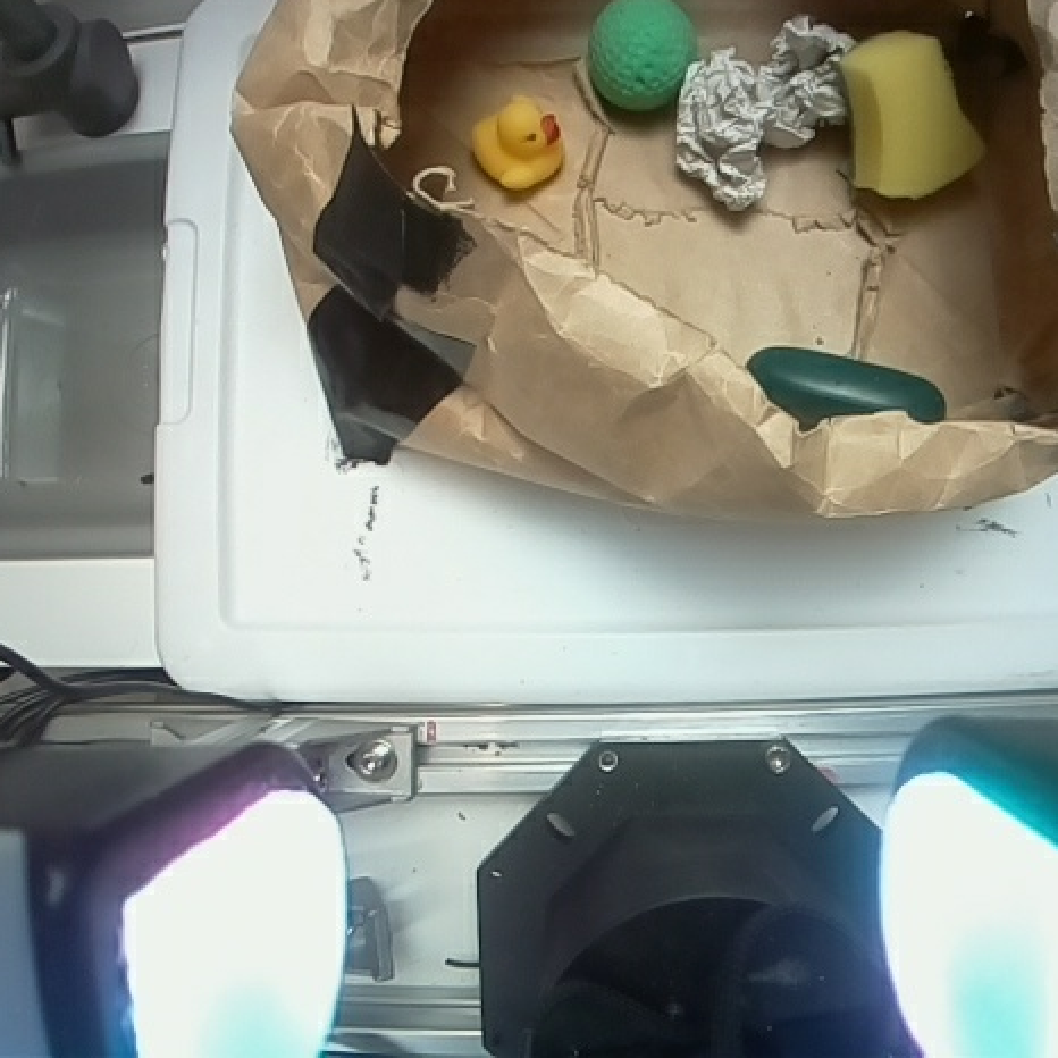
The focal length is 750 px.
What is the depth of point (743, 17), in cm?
28.0
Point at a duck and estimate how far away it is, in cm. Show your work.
Location: (518, 148)
Edge pixels: (484, 171), (556, 120)
Apparent span = √((556 − 484)² + (171 − 120)²) = 88 px
Actual span ≈ 3.3 cm
Distance from the camera = focal length × actual span / apparent span = 750 × 3.3 / 88 = 28.1 cm
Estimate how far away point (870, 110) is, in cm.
24.5
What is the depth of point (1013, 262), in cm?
27.4
